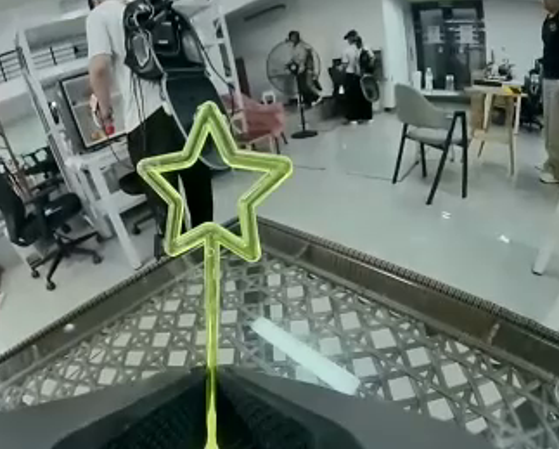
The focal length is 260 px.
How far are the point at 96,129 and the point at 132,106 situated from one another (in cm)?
58.4

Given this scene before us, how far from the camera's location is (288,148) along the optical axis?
337.4cm

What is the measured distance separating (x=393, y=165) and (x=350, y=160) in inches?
17.06

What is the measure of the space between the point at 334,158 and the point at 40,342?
9.250 feet

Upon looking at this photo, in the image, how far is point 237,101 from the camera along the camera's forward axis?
279.2cm

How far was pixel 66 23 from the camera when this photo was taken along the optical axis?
1.360m

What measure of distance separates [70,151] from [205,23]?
2.251m

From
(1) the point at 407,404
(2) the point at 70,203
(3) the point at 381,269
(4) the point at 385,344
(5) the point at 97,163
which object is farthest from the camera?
(2) the point at 70,203

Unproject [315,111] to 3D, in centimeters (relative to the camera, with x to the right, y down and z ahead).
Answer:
(68.6, -197.9, 455.7)

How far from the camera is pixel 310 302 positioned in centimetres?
33.9

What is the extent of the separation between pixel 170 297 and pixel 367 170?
231.3cm

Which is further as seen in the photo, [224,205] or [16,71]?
[16,71]

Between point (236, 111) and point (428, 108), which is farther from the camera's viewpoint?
point (236, 111)

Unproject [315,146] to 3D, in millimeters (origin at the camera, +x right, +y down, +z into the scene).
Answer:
(466, -963, 3264)

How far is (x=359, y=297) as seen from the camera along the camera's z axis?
0.335 meters

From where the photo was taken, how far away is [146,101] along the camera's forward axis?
97.7 centimetres

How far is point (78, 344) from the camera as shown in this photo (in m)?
0.277

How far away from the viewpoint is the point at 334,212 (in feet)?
5.963

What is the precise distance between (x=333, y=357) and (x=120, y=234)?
1463 millimetres

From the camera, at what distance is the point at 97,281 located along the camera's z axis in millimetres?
1383

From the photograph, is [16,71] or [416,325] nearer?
[416,325]

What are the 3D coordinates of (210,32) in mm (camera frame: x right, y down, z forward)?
(-714, -2325, 2696)

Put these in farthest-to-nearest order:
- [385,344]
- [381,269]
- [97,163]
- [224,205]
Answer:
1. [224,205]
2. [97,163]
3. [381,269]
4. [385,344]
